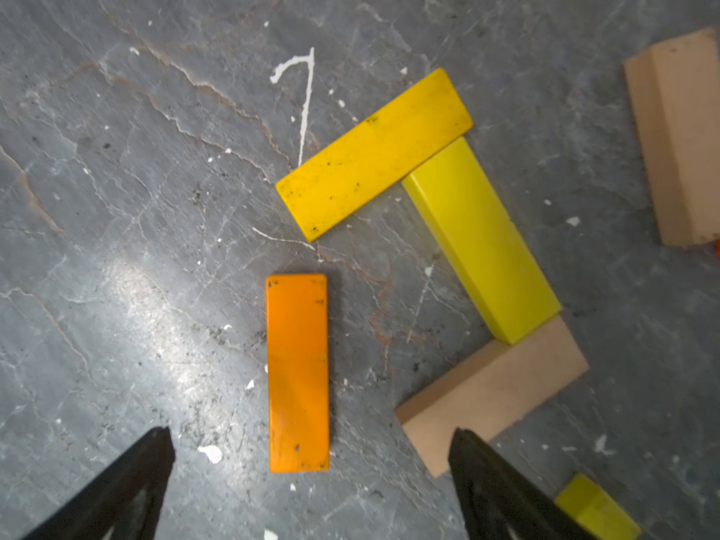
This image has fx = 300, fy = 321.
Depth estimate for the yellow block at 372,155, please.
(1) 5 inches
(2) 3 inches
=> (1) 5 inches
From where this photo was taken, how far away is the lime block at 479,243?
(1) 10 inches
(2) 6 inches
=> (2) 6 inches
How far would I have to move to get from the yellow block at 372,155 to the orange block at 296,374 in a straight line?
(1) 4 inches
(2) 2 inches
=> (1) 4 inches
From where this photo was taken, how far away is the tan block at 493,393?
(1) 6 inches
(2) 4 inches
(3) 10 inches
=> (1) 6 inches
I'd like the distance from the camera to the orange block at 296,374.
(1) 3 inches
(2) 5 inches
=> (2) 5 inches
Which lies at a shorter distance from the camera: the surface at 591,122 or the surface at 252,343?
(1) the surface at 252,343
(2) the surface at 591,122
=> (1) the surface at 252,343
